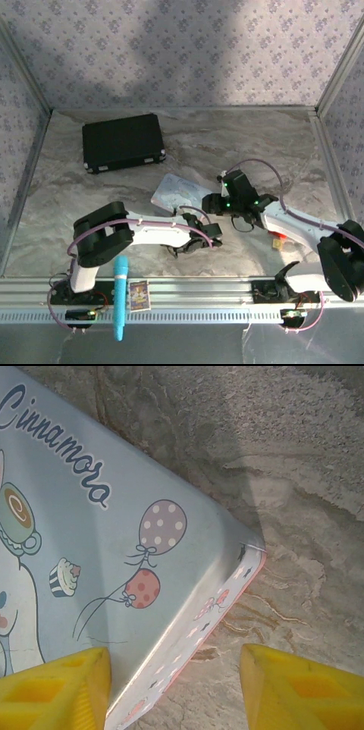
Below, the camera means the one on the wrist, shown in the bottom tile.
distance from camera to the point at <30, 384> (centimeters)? 12.4cm.
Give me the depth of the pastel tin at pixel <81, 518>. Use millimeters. 105mm.
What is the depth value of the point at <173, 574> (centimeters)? 8.8cm.
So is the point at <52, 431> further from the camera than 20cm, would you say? No.
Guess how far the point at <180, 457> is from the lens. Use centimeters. 17.4cm.
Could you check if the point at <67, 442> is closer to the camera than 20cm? Yes.
